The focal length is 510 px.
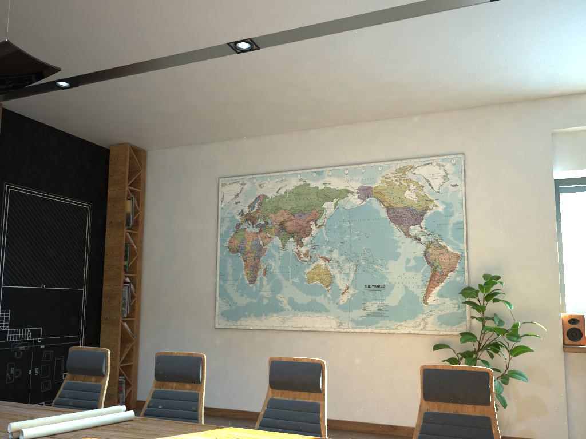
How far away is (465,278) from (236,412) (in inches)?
130

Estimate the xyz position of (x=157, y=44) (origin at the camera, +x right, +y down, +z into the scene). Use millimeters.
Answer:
(-1190, -1741, 4439)

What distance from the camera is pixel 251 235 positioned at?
6.72 m

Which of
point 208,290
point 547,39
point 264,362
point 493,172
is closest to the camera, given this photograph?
point 547,39

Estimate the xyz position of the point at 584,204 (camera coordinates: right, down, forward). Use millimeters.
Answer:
(3300, -430, 5738)

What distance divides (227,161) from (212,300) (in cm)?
192

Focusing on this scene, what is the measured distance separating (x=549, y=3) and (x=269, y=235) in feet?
13.1

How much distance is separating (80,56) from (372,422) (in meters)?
4.91

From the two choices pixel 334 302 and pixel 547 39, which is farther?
pixel 334 302

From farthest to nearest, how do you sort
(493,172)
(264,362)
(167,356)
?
(264,362) → (493,172) → (167,356)

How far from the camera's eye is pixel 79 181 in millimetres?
6950

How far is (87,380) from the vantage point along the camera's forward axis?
3824 millimetres

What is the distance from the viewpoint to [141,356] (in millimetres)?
7203

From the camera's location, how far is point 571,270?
5.71 m

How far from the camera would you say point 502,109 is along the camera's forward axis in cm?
570

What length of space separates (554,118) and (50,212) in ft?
20.0

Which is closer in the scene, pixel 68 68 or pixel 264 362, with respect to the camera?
pixel 68 68

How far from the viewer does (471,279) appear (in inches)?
221

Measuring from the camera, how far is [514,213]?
18.1ft

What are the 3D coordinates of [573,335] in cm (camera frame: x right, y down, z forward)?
(290, 96, 525)

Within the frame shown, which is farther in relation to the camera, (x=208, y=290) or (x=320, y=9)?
(x=208, y=290)

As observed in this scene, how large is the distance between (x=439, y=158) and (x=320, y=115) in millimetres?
1499

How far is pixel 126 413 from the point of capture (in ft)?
9.39
